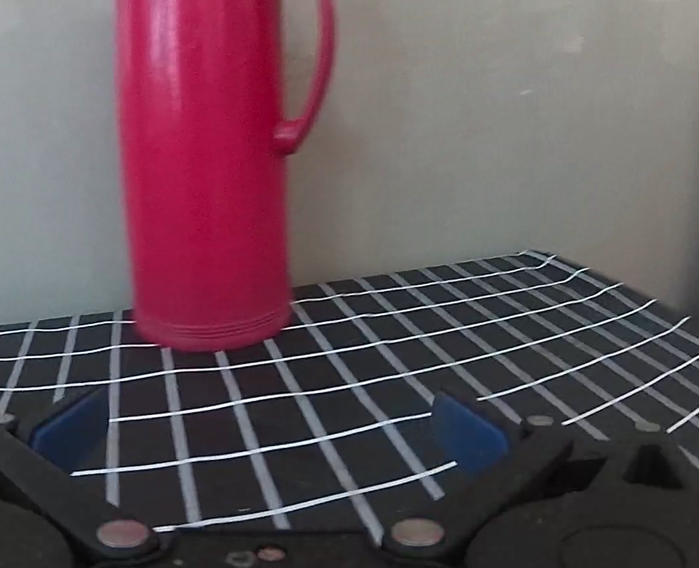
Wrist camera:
1. Which lies at the greater depth: the spot at pixel (444, 98) or the tall pink thermos at pixel (210, 139)?
The spot at pixel (444, 98)
2. How far does the spot at pixel (519, 465) lie from the point of view of this shot? A rough figure will do. Don't use digits.
Seventy-five millimetres
3. Are the camera and the spot at pixel (203, 477) less than 200 millimetres apart? True or false?
False
